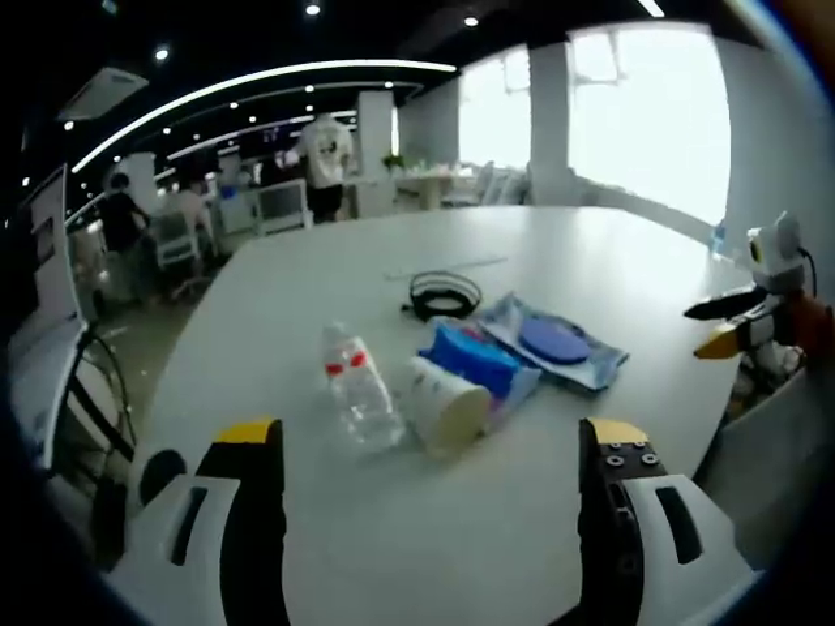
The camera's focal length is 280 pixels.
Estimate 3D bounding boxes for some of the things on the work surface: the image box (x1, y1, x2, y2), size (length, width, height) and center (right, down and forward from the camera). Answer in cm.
1. white paper cup: [398, 356, 492, 456]; [7.8, 5.7, 6.7]; [1.5, 8.7, 22.9] cm
2. clear plastic bottle: [324, 322, 404, 451]; [14.3, 5.0, 5.4]; [-7.0, 6.9, 27.5] cm

